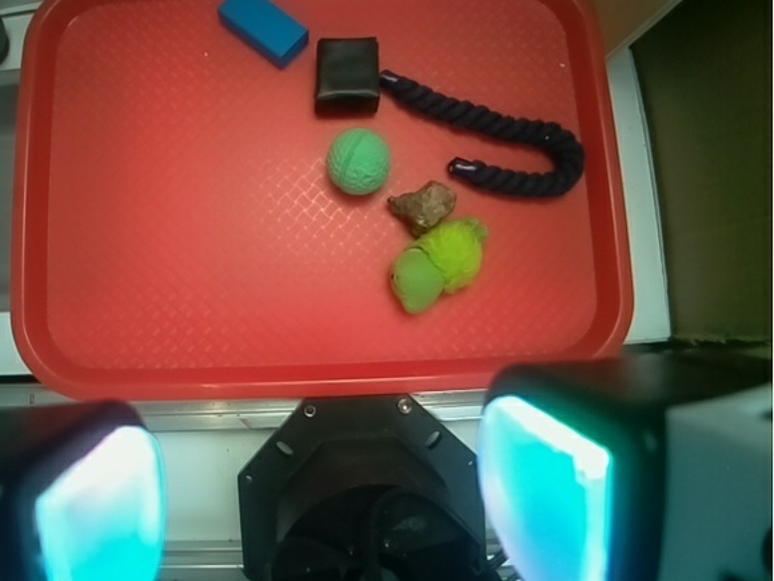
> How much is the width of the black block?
Roughly 4.2cm.
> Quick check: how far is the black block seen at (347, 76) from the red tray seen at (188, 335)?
Roughly 20.9cm.
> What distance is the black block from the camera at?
Roughly 30.1cm.
